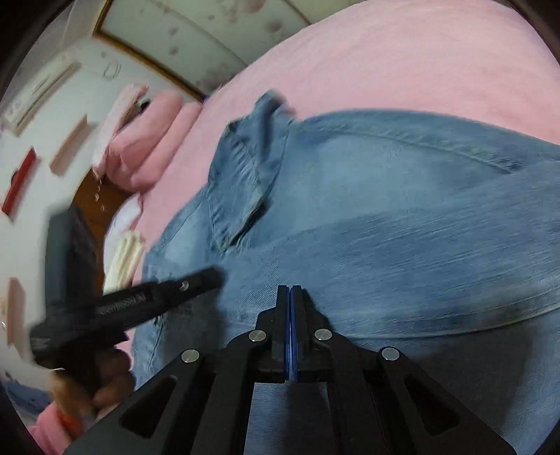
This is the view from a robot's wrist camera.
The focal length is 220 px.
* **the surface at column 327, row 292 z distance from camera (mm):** 120
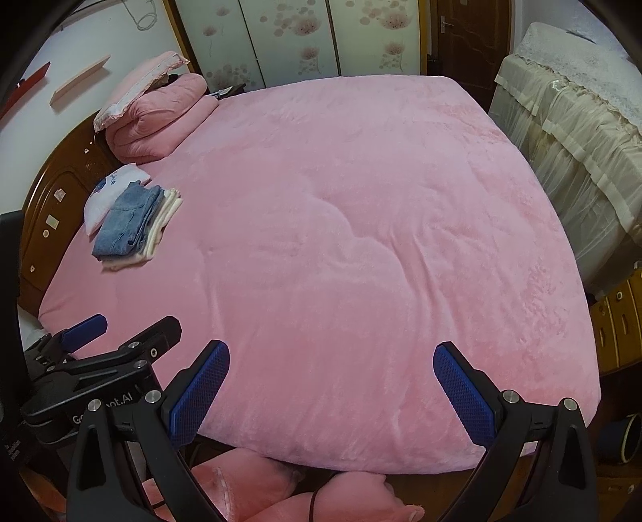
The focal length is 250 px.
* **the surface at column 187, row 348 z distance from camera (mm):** 494
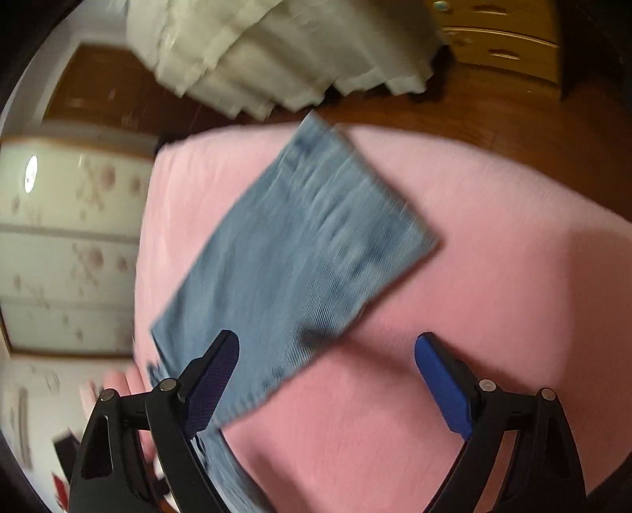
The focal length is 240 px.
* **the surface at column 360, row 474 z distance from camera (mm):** 112
